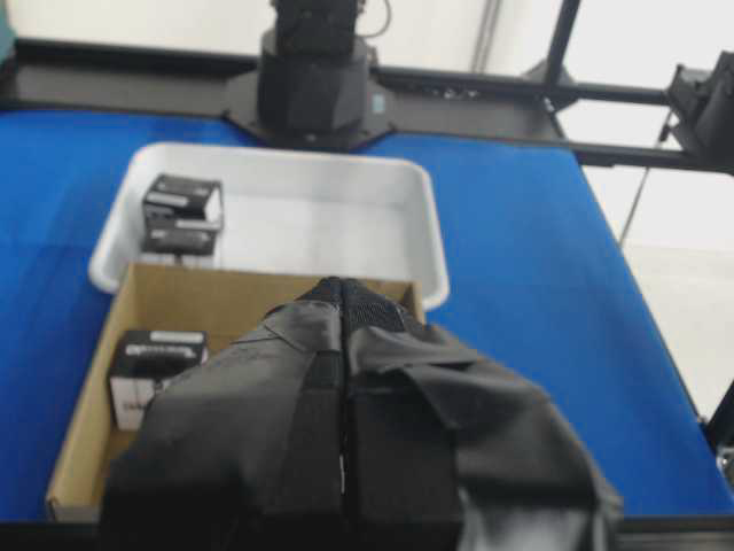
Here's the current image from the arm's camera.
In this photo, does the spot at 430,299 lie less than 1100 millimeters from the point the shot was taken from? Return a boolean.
true

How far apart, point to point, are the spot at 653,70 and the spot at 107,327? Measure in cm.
approx. 154 centimeters

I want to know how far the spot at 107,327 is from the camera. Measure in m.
approx. 0.47 meters

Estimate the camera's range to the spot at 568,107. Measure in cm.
approx. 97 centimeters

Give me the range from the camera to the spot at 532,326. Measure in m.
approx. 0.64 meters

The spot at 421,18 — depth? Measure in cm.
approx. 160 centimeters

